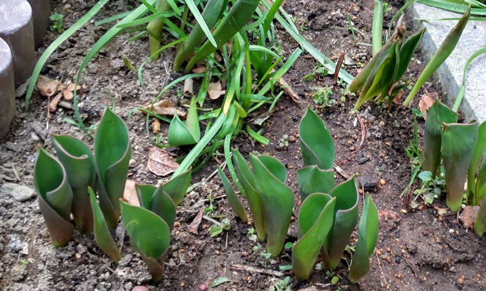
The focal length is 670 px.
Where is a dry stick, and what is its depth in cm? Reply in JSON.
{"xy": [257, 270], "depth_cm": 63.0}
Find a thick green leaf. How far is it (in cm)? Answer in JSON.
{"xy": [112, 164], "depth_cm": 58.5}
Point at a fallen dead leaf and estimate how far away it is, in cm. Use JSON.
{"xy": [164, 109], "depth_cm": 75.6}
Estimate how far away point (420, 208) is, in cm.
70.5
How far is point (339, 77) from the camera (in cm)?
82.7
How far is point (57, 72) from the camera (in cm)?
76.8
